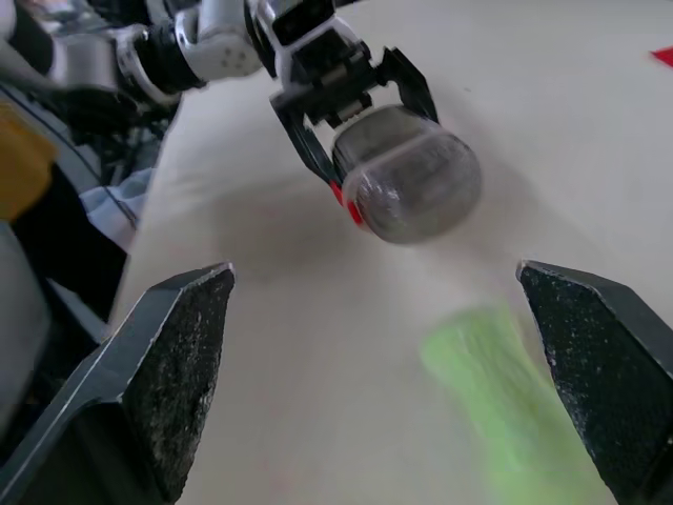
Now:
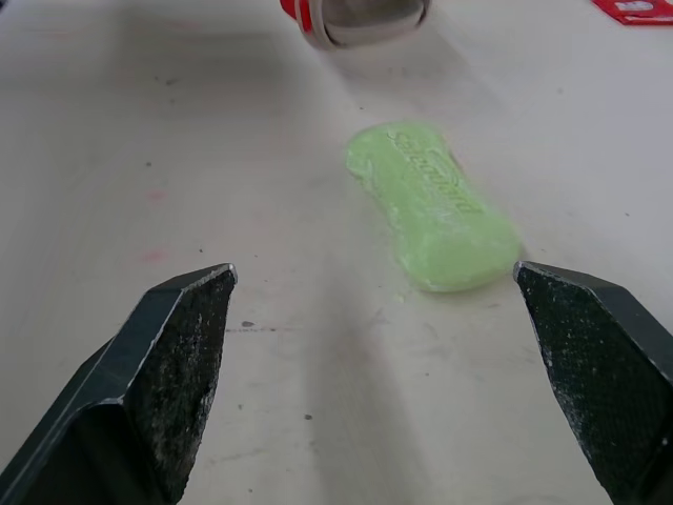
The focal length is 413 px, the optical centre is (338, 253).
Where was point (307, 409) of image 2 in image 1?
out of view
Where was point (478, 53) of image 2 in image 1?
[536, 149]
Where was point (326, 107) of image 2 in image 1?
[397, 258]
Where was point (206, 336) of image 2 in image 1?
on the gripper
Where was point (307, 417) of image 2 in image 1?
out of view
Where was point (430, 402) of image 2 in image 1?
out of view
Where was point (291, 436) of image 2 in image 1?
out of view
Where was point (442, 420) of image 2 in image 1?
out of view
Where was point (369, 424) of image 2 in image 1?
out of view
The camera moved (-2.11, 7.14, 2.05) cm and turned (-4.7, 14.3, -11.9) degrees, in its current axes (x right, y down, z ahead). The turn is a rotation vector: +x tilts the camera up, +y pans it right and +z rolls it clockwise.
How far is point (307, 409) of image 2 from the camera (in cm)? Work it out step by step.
Match in image 1: out of view, so can't triangulate
Depth by eye ≈ 13.3 cm
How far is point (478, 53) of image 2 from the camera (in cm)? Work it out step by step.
Match in image 1: (536, 149)
Lens distortion: small
Without the rotation = (536, 149) rotated by (4.7, -14.3, 11.9) degrees = (443, 153)
Parallax in y = 153 − 53 = 100 px
Pixels from centre = 153 − 253 = -100 px
Depth = (focal length × move down − pixels from centre × move ahead) ÷ parallax = (413 × 7.14 − (-100) × 2.05) ÷ 100 = (2948.82 − (-205)) ÷ 100 = 3153.82 ÷ 100 = 31.5 cm
